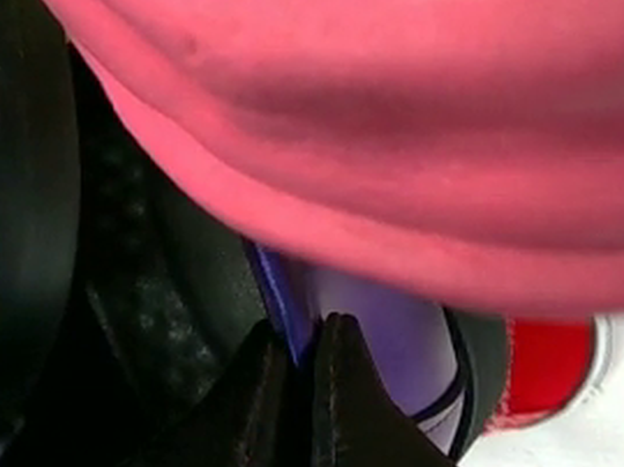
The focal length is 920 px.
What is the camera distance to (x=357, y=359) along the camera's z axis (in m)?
0.12

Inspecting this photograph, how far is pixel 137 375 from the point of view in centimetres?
19.5

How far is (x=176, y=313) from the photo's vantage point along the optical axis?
0.19 m

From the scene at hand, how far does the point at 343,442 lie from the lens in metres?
0.09

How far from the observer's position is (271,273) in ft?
0.43

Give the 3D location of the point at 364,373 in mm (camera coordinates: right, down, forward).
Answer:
(7, 17, 114)

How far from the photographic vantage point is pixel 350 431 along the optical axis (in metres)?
0.10

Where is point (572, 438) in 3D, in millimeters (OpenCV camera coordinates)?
(96, 75, 333)

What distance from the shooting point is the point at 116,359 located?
195 millimetres

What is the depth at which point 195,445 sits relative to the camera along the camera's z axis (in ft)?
0.30

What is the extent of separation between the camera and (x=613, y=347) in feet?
1.08
